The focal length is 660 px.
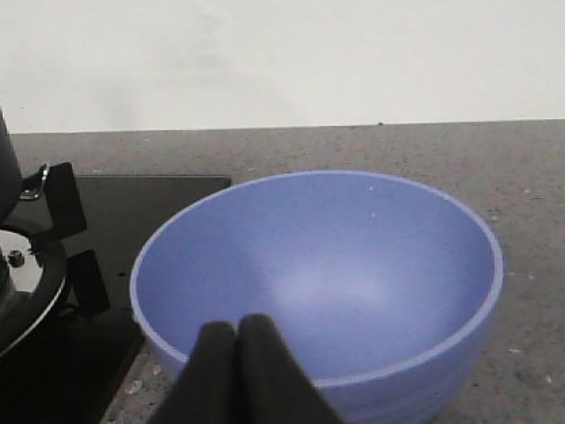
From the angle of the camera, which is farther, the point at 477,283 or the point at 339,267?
the point at 339,267

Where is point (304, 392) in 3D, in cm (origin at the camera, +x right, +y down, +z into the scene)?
(0.3, 2.3, 8.8)

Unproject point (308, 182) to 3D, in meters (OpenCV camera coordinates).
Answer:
(0.013, -0.015, 0.342)

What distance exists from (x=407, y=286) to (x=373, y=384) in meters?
0.122

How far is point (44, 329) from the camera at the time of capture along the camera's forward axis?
0.362 metres

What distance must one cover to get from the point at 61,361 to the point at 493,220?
0.888 feet

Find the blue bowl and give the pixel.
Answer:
(323, 282)

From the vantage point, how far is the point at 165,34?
22.52 inches

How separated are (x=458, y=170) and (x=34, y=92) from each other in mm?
401

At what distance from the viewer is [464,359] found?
23.3cm

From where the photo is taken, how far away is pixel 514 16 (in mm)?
514

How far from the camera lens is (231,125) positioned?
60.8 centimetres

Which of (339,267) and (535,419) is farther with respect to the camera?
(339,267)

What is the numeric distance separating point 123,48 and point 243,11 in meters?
0.118

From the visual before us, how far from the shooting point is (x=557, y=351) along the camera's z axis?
12.68 inches

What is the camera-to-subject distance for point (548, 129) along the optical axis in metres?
0.529

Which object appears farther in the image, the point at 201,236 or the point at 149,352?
the point at 149,352

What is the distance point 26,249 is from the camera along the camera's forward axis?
42.2 cm
